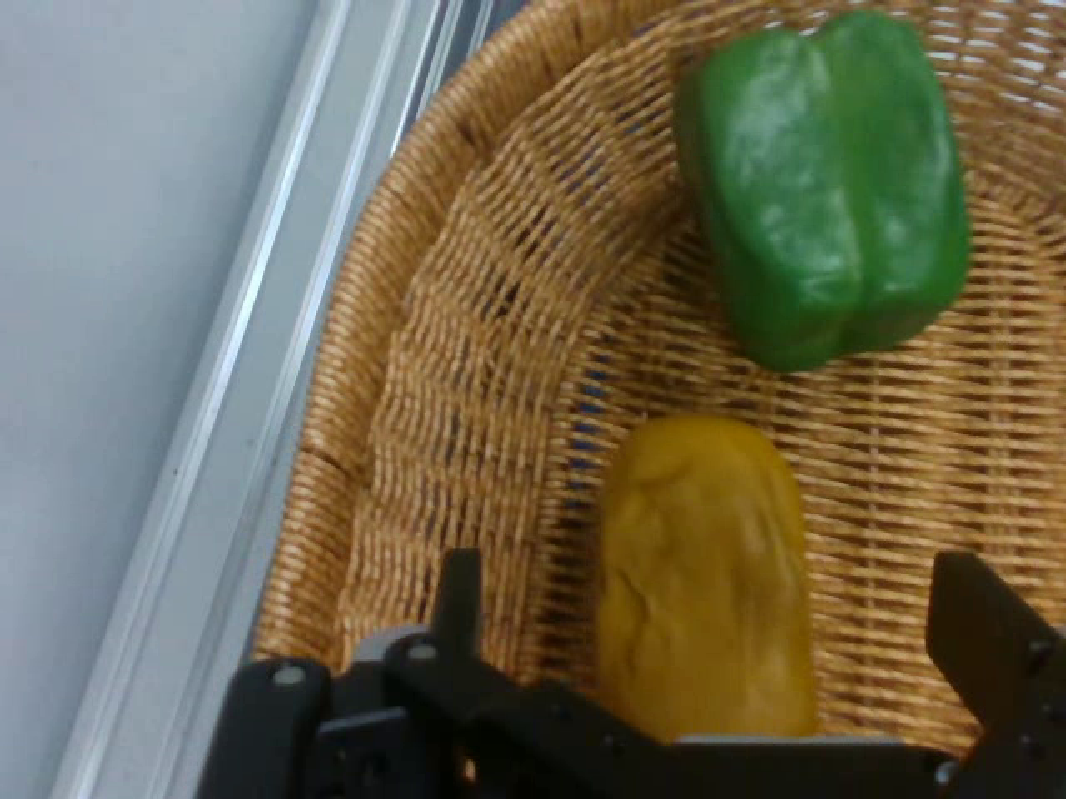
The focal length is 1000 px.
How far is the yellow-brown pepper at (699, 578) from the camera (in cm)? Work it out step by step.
Physical size ≈ 4.6 cm
Endpoints: (599, 582), (809, 574)
Size in the image = sqrt((809 - 599)^2 + (582 - 574)^2) = 210 px
Depth = focal length * physical size / size in the image = 1000 * 4.6 / 210 = 21.9 cm
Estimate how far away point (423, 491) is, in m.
0.262
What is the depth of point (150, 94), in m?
0.383
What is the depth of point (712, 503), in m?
0.224
